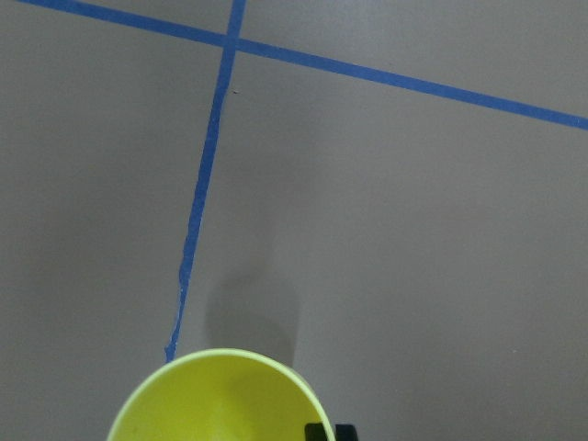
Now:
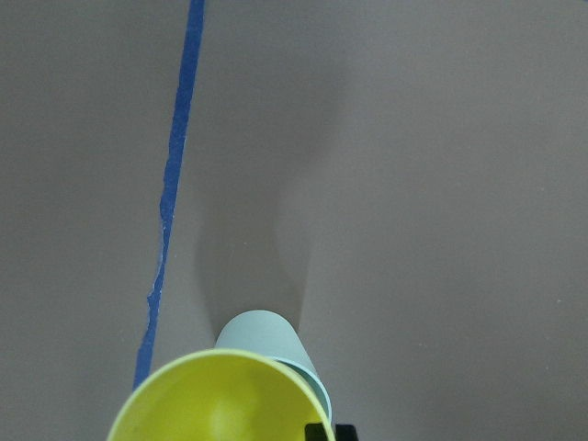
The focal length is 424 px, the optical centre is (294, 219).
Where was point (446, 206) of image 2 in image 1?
[410, 272]
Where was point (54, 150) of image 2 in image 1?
[99, 228]
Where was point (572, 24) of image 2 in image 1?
[501, 130]
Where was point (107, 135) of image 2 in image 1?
[140, 217]
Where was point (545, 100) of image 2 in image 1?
[485, 187]
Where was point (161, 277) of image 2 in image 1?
[177, 331]
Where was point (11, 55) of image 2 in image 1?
[72, 158]
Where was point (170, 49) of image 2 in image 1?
[192, 153]
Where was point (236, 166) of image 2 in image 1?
[241, 241]
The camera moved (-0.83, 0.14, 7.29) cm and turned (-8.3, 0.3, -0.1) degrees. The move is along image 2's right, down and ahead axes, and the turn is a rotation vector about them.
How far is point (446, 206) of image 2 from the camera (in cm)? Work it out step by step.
Same point in image 1: (410, 272)
Lens distortion: small
Without the rotation = (410, 272) rotated by (8.3, -0.3, 0.1) degrees = (407, 210)
Shift in x = 407 - 446 = -39 px
Pixels from centre = 407 - 294 = 113 px
Depth = (focal length * move right - pixels from centre * move ahead) / shift = (424 * (-0.83) - 113 * 7.29) / (-39) = (-351.92 - 823.77) / (-39) = -1175.69 / (-39) = 30.1 cm
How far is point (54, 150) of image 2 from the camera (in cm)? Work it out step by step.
Same point in image 1: (99, 228)
Lens distortion: small
Without the rotation = (99, 228) rotated by (8.3, -0.3, 0.1) degrees = (95, 166)
Shift in x = 95 - 54 = 41 px
Pixels from centre = 95 - 294 = -199 px
Depth = (focal length * move right - pixels from centre * move ahead) / shift = (424 * (-0.83) - (-199) * 7.29) / 41 = (-351.92 - (-1450.71)) / 41 = 1098.79 / 41 = 26.8 cm
